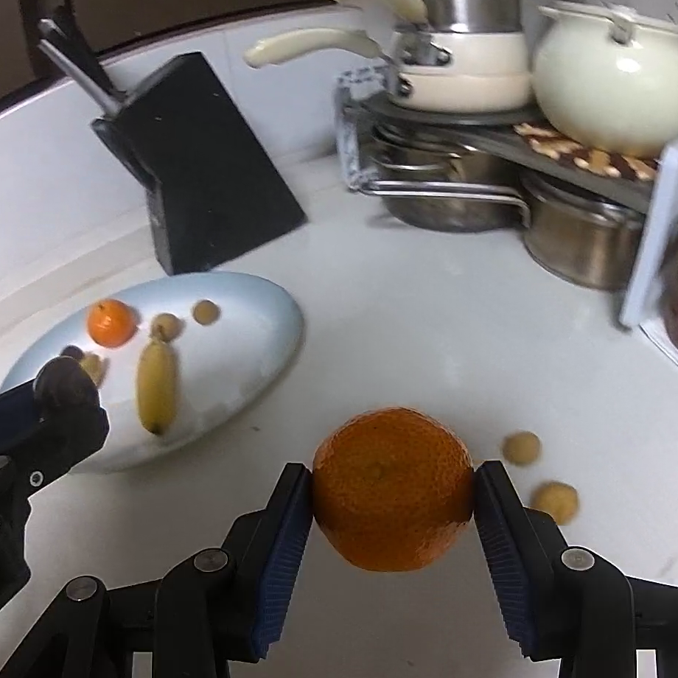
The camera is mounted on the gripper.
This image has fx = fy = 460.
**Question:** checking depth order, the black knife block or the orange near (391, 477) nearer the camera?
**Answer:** the orange

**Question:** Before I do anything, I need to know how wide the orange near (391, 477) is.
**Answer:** 0.040 m

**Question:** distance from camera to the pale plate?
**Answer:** 0.358 m

